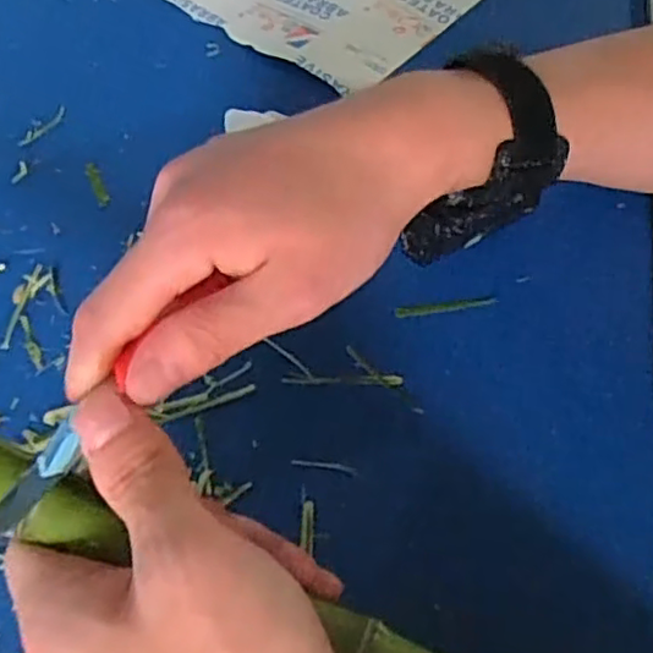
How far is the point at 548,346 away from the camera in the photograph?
339 millimetres

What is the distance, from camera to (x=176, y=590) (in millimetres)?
217

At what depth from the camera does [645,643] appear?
28.7 cm

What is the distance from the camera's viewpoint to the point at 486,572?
0.305 meters

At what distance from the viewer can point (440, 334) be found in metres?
0.343

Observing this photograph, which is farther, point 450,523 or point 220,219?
point 450,523

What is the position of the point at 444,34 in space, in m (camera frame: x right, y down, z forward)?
(0.078, -0.194, 0.453)

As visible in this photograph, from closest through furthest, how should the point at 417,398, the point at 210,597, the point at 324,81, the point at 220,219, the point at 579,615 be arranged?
1. the point at 210,597
2. the point at 220,219
3. the point at 579,615
4. the point at 417,398
5. the point at 324,81

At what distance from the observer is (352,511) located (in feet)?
1.028

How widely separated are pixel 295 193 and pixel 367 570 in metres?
0.147

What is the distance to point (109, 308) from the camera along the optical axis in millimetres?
261

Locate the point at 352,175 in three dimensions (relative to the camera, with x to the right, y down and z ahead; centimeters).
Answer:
(1.0, -5.5, 25.9)

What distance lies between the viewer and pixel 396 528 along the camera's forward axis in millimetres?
311

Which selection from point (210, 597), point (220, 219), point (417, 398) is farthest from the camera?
point (417, 398)

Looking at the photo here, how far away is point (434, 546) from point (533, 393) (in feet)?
0.253

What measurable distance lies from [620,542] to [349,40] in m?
0.322

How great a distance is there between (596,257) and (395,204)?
0.423 ft

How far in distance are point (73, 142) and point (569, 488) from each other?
1.091 feet

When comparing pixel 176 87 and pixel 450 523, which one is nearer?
pixel 450 523

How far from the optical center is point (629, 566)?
30.0cm

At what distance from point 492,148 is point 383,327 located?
10.5cm

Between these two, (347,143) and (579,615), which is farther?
(579,615)

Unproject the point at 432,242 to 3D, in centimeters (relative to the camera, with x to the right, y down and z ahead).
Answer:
(4.9, -4.0, 33.1)
